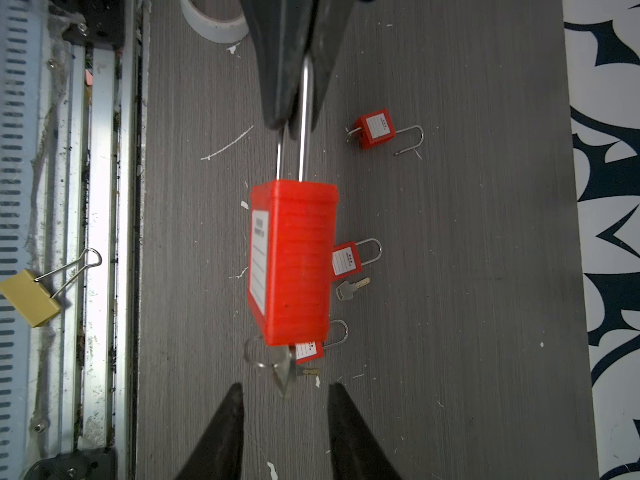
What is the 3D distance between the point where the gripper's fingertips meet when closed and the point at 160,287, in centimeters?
26.1

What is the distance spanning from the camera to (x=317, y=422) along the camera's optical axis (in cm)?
34.2

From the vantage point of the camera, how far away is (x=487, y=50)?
49.7 cm

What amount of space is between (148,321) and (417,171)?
408 mm

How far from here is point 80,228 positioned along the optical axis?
26.6 cm

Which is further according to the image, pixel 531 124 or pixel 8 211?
pixel 531 124

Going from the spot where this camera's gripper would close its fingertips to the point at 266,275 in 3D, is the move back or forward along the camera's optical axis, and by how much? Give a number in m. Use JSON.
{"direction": "back", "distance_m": 0.017}

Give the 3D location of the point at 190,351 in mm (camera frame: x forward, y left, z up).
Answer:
(296, 151, -120)

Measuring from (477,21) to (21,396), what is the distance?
78.9 cm

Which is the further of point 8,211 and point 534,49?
point 534,49

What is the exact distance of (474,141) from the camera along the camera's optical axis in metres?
0.472

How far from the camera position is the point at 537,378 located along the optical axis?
1.573 feet

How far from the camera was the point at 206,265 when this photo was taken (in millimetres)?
309

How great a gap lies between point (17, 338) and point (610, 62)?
92.9 cm

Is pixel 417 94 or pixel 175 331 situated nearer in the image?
pixel 175 331

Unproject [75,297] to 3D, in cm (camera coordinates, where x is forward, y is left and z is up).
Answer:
(25.8, 26.2, -5.7)

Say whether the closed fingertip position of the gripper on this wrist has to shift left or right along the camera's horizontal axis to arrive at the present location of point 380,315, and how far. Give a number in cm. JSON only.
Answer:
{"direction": "right", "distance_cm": 9.3}

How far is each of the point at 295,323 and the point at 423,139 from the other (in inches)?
16.73

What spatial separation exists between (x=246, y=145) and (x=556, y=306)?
56.4 centimetres

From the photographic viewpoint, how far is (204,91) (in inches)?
12.77

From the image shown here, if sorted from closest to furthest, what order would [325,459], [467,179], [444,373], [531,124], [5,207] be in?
[5,207] < [325,459] < [444,373] < [467,179] < [531,124]

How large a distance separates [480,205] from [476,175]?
46 mm

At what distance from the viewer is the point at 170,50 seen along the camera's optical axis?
12.34 inches

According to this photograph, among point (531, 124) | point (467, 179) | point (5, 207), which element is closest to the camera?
point (5, 207)

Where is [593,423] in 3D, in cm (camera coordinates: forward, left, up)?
(51.8, -46.1, -29.3)

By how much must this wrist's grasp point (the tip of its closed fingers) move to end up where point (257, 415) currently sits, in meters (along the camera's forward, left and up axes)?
(0.223, 0.065, -0.147)

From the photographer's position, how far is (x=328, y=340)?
0.356 m
